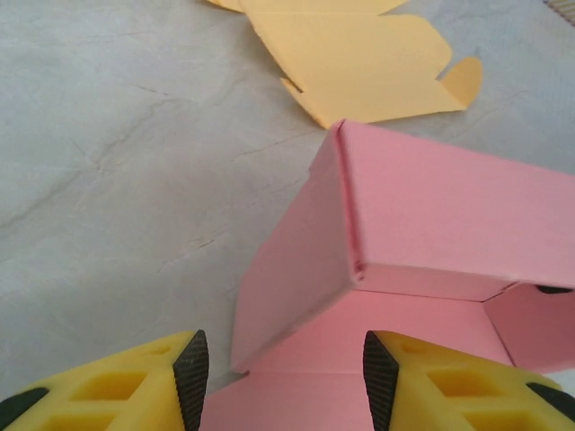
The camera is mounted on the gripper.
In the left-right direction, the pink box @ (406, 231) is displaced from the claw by 0.026 meters right.
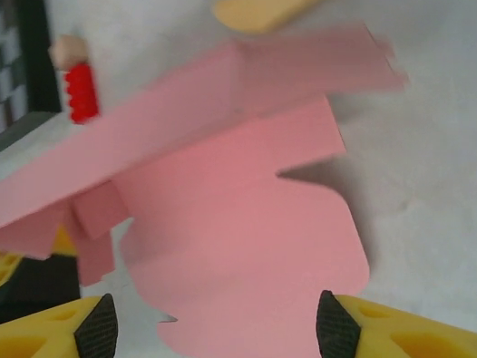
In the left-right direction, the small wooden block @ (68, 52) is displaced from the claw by 0.166 meters left.
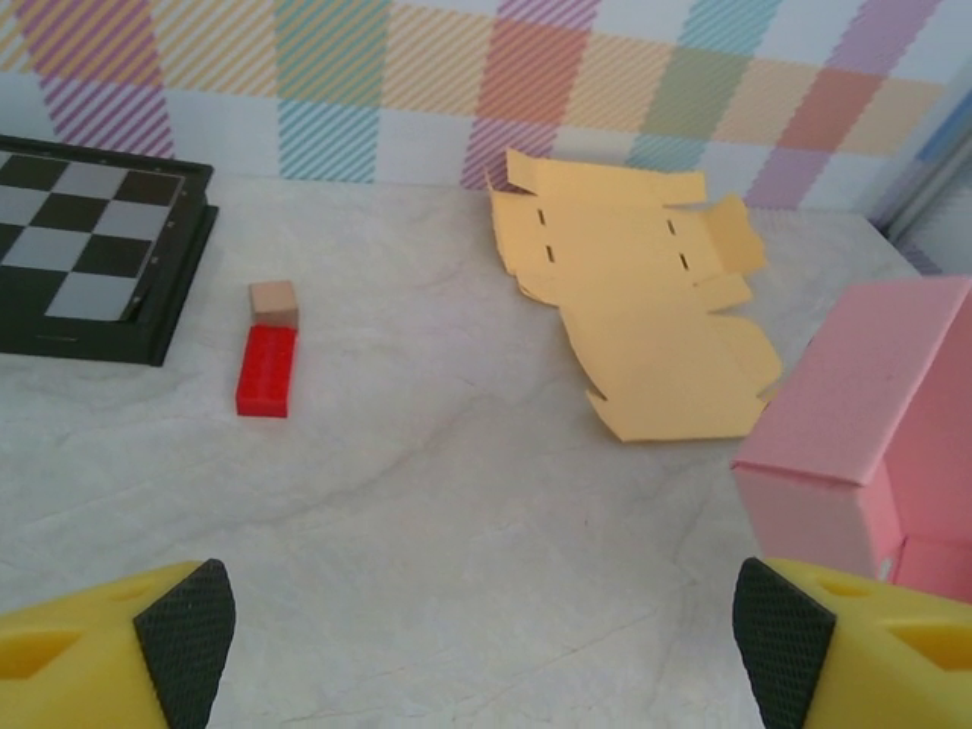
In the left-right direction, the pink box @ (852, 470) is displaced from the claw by 0.108 meters right.
